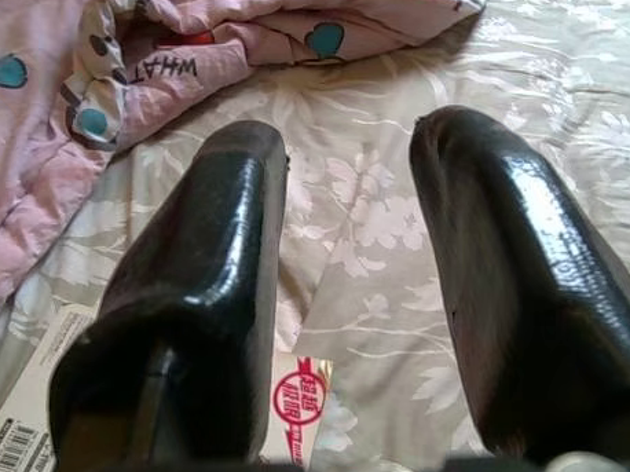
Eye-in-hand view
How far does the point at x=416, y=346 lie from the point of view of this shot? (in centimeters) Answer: 42.6 cm
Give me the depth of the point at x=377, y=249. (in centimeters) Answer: 48.3 cm
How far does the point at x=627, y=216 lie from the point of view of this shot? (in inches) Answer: 20.3 in
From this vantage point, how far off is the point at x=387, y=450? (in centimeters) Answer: 37.6 cm
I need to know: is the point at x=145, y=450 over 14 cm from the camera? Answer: nope
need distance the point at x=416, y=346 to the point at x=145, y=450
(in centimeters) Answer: 38.0 cm
